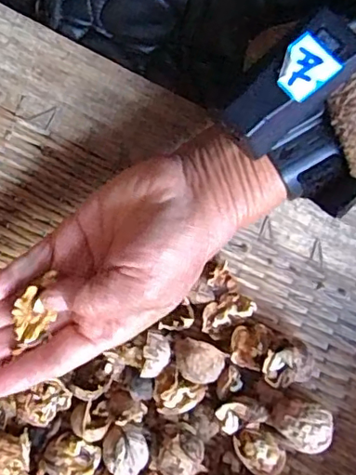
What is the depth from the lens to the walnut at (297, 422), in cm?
32.2
